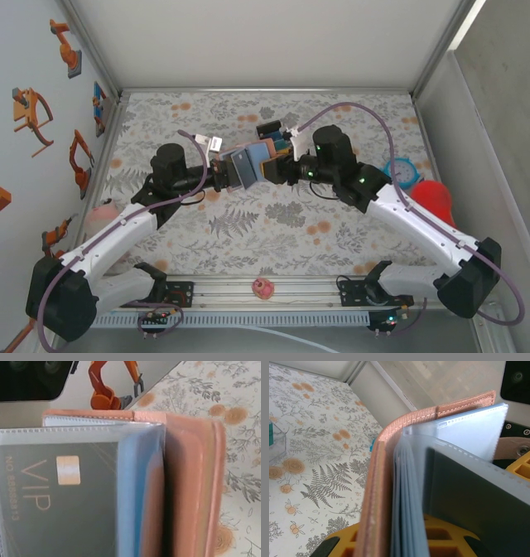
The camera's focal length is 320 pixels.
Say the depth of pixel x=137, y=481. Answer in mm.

77

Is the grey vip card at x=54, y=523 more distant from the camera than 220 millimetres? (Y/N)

N

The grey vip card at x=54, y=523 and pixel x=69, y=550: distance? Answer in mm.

12

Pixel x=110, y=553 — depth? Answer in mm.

121

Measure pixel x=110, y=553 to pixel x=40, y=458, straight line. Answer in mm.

43

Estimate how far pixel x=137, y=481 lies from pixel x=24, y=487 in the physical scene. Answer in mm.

61

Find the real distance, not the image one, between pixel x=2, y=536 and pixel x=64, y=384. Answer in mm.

80

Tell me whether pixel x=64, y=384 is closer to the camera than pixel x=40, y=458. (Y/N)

N

